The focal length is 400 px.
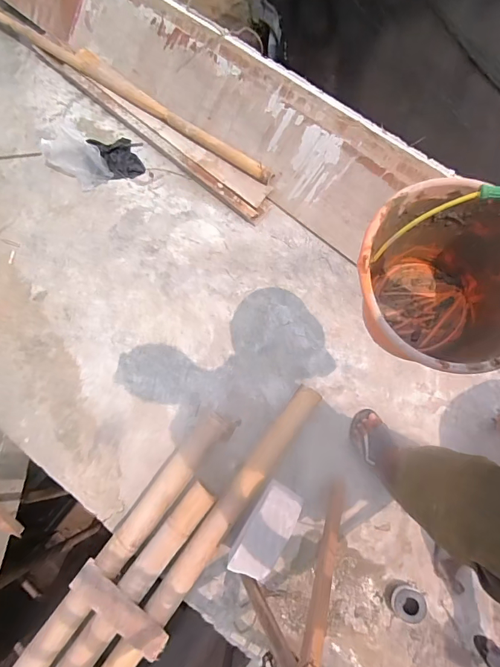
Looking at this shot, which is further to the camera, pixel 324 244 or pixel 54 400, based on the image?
pixel 324 244

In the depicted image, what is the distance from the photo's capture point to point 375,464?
1228mm

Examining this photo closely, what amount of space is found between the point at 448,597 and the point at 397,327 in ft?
2.938

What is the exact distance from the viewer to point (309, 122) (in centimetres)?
142.1

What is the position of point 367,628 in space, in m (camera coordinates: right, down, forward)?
(0.335, 0.840, 1.145)

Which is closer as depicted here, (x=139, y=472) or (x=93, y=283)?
(x=139, y=472)

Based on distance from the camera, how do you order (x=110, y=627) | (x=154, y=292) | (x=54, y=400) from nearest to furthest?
(x=110, y=627)
(x=54, y=400)
(x=154, y=292)

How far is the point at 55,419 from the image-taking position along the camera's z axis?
129.8cm

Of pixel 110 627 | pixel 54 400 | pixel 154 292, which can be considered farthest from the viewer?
pixel 154 292

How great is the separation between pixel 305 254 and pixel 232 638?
1230 mm

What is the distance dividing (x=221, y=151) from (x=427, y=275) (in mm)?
1036

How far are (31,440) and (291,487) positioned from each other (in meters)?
0.845

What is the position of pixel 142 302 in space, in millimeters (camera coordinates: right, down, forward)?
(-387, -112, 1443)

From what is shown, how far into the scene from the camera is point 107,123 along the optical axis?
65.29 inches

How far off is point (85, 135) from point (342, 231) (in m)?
1.070

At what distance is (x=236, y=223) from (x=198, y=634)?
198.2cm

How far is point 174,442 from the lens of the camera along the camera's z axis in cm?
126.5

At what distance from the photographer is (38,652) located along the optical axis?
3.577 ft

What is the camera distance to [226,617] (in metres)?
1.152

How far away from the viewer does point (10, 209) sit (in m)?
1.513

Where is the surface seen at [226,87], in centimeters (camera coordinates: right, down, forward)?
(-9.1, -93.2, 152.5)

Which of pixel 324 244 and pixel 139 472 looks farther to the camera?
pixel 324 244

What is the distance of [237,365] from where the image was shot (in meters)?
1.363
